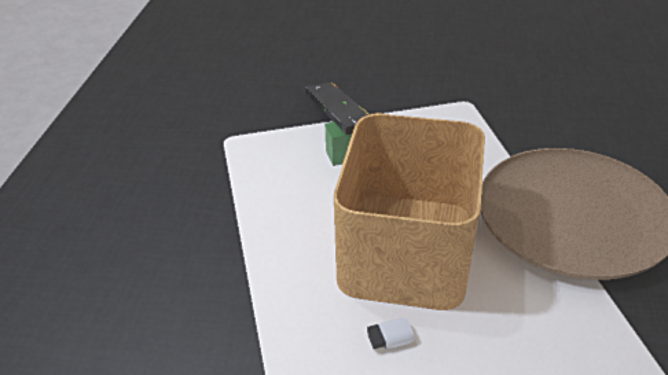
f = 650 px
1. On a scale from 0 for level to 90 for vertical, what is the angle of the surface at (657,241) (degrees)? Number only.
22
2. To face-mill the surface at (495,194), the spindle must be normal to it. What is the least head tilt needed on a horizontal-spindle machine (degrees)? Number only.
68
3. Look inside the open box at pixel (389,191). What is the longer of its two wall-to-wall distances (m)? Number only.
0.16
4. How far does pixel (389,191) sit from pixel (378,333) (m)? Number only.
0.22
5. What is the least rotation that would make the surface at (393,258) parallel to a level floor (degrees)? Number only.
90
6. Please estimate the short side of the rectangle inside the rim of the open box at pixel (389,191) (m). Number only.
0.13
